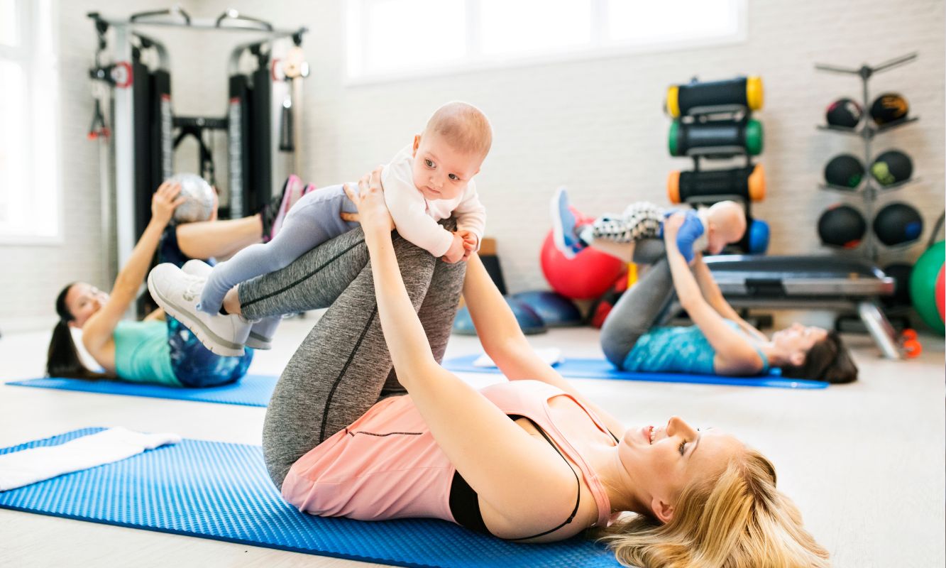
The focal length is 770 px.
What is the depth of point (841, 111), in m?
5.74
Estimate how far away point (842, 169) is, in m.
5.74
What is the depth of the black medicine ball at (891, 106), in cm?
562.1
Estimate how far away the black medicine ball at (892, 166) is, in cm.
559.0
